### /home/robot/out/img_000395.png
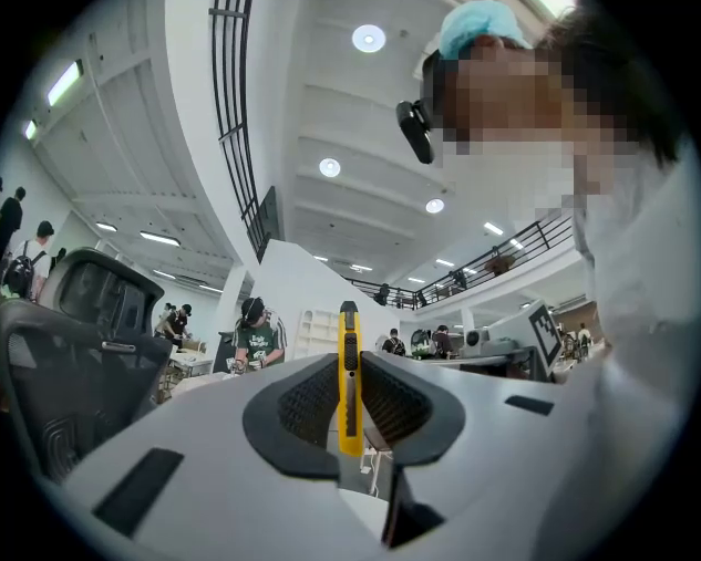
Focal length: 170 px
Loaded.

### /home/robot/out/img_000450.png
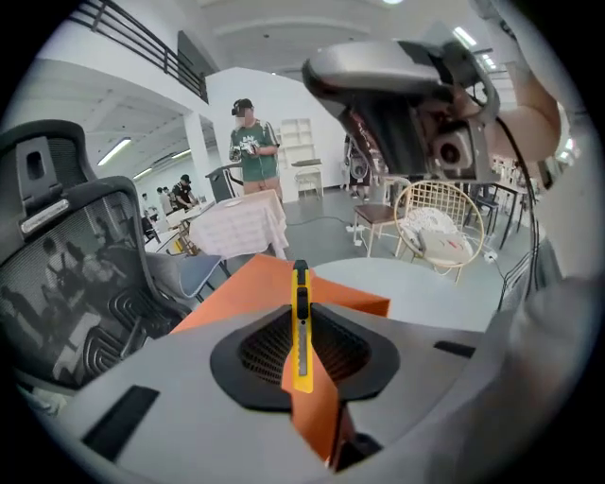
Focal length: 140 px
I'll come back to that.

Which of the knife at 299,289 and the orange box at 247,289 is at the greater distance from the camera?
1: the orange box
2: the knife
1
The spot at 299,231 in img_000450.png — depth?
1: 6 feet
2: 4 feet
1
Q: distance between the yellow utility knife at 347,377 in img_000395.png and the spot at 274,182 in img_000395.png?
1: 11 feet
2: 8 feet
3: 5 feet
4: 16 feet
4
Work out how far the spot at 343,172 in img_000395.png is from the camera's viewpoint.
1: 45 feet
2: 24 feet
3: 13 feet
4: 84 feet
3
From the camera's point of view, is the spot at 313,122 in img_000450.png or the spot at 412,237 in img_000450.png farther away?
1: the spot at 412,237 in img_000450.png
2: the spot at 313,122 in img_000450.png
2
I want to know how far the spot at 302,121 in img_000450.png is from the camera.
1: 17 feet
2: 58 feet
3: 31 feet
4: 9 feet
4
